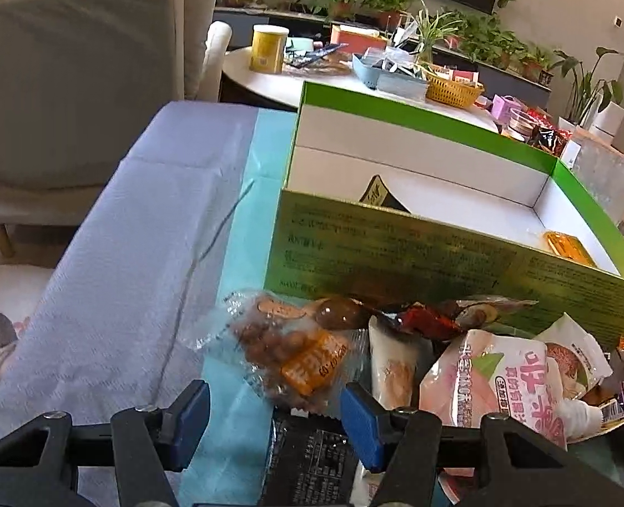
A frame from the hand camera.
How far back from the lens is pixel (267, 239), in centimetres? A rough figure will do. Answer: It's roughly 27 centimetres from the lens.
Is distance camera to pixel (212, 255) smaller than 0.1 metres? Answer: No
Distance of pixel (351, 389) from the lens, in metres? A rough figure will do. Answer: About 0.13 metres from the camera.
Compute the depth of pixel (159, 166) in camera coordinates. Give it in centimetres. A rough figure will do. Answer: Pixel (159, 166) sits about 32 centimetres away.
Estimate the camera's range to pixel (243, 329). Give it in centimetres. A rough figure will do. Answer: 17 centimetres from the camera.
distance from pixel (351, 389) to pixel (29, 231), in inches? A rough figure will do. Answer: Estimated: 44 inches.
